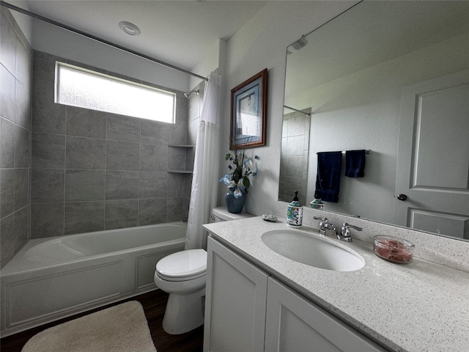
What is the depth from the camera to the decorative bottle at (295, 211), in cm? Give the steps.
Edge pixels: (295, 191), (294, 226)
True span across the view ≈ 21.4 cm
Span in pixels = √((295 − 294)² + (226 − 191)²) = 35 px
Focal length ≈ 190 px
Depth = focal length × true span / span in pixels = 190 × 21.4 / 35 = 116.2 cm
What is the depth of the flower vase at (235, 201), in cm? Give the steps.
Edge pixels: (233, 187), (233, 213)
True span across the view ≈ 22.9 cm
Span in pixels = 213 − 187 = 26 px
Depth = focal length × true span / span in pixels = 190 × 22.9 / 26 = 167.3 cm
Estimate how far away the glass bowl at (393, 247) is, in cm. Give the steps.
Edge pixels: (373, 245), (413, 254)
True span across the view ≈ 16.1 cm
Span in pixels = √((413 − 373)² + (254 − 245)²) = 41 px
Depth = focal length × true span / span in pixels = 190 × 16.1 / 41 = 74.6 cm
